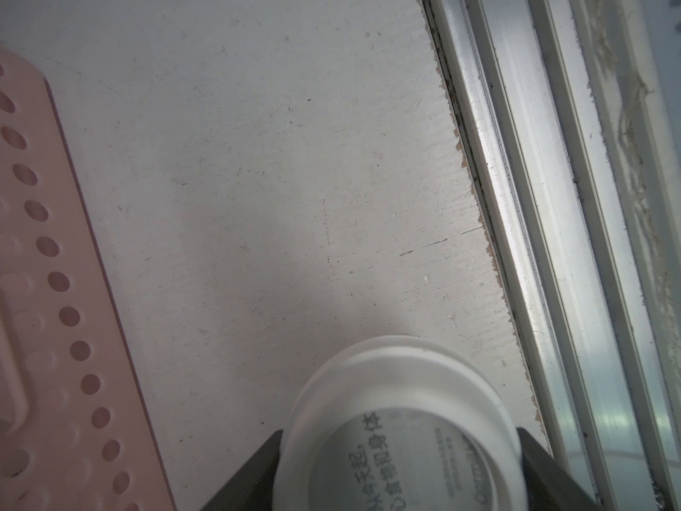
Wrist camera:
Question: Determine the distance from the metal rail at (550, 265) to pixel (283, 145). Report lengths in inches.
Answer: 5.7

Question: Is the metal rail at (550, 265) less than 3 inches out from the lens?
Answer: No.

Question: distance camera pixel (68, 397)
Report lengths in inches.
Answer: 5.1

Question: Tell me the distance between the camera and pixel (245, 311). Report lengths in inches.
Answer: 6.1

Question: In this picture, how far from the camera is pixel (603, 311) in inches?
Answer: 4.8

Question: Tell me how far into the scene pixel (595, 22) sits, measured from the camera. Report lengths in inches.
Answer: 4.9

Question: Say how far pixel (595, 22) is from pixel (303, 43). Report lengths in inches.
Answer: 5.5

Question: Find the distance between pixel (603, 311) and pixel (68, 397). Report lengths in inches.
Answer: 9.4

